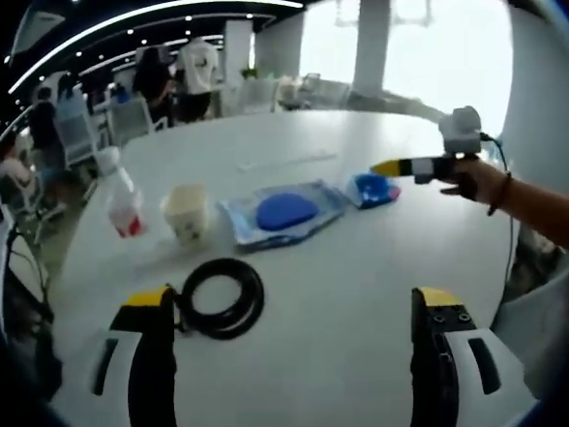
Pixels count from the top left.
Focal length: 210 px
What's the depth of the paper cup located at (188, 213) in this frame? Use meters. Return JSON.
Answer:
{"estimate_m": 0.237}
Guess how far the spot at (301, 359) is from the lens. Use meters. Return JSON.
Answer:
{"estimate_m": 0.177}
How far apart are the paper cup located at (188, 213) and the spot at (400, 187) in real space, point to point? Use meters. Return JSON.
Answer:
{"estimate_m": 0.423}
Please report the distance between the lens and the small blue packet located at (372, 189). Use meters. Return JSON.
Answer:
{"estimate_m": 0.395}
Along the camera's viewing axis, how much farther is the white tabletop located at (341, 267) than the red label located at (132, 229)? Use meters. Return JSON.
Answer:
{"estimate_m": 0.062}
How far is the small blue packet located at (372, 189) away from the white tabletop located at (341, 267)? Use meters. Return JSON.
Answer:
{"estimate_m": 0.201}
quick check: the spot at (391, 95) or the spot at (374, 321) closer to cam? Return JSON.
Answer:
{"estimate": "spot at (374, 321)"}
